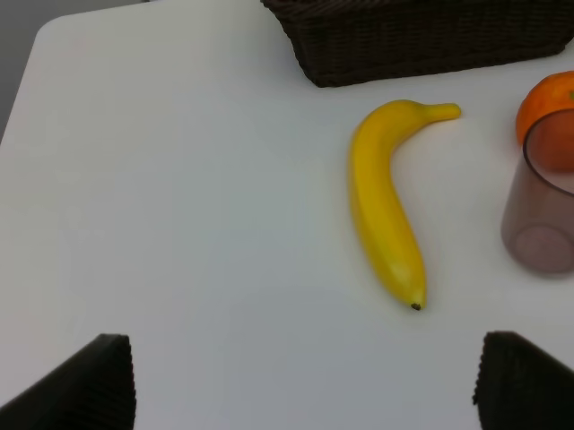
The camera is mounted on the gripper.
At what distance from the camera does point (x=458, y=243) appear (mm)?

407 millimetres or so.

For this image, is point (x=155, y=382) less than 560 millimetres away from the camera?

yep

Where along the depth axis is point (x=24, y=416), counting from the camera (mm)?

Point (x=24, y=416) sits about 78 millimetres away.

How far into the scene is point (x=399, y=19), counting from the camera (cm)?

Approximately 44.9 centimetres.

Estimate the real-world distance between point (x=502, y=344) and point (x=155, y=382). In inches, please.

Roughly 12.3 inches.

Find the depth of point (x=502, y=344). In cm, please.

Its depth is about 10.4 centimetres.

